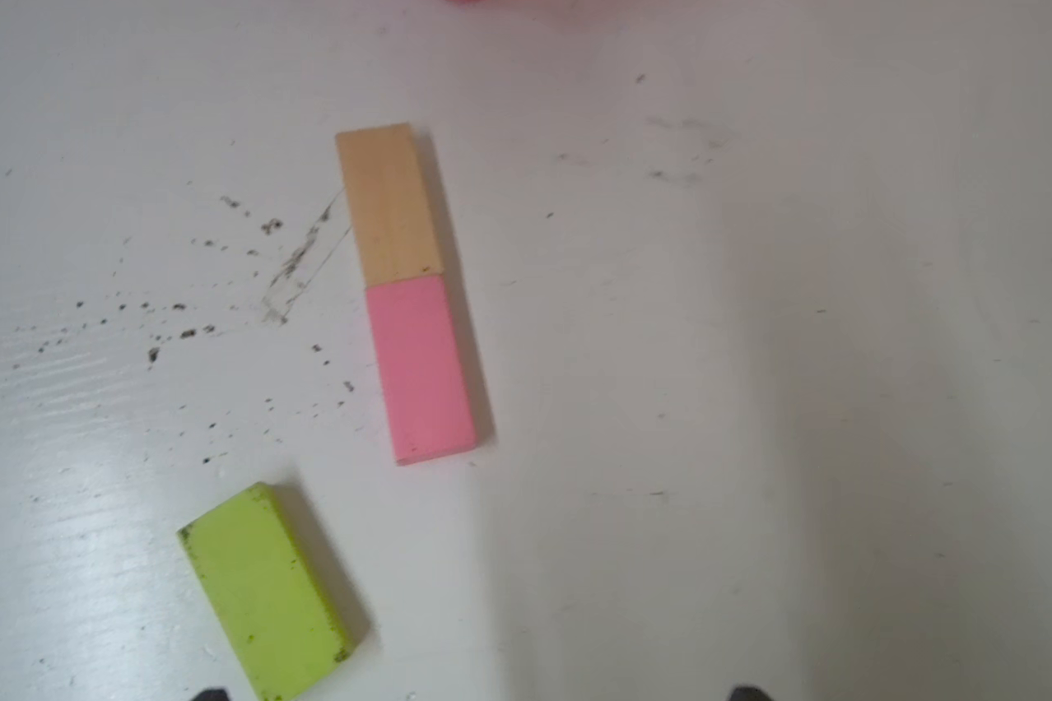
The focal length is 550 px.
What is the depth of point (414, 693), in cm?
18.7
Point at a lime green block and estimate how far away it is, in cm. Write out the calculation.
Pixel: (266, 596)
Edge pixels: (221, 505), (314, 685)
Size in pixels = sqrt((314 - 221)**2 + (685 - 505)**2) = 203 px
True size ~ 6.2 cm
Distance from the camera = focal length * true size / size in pixels = 550 * 6.2 / 203 = 16.8 cm
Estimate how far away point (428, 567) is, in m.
0.196
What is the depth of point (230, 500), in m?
0.181
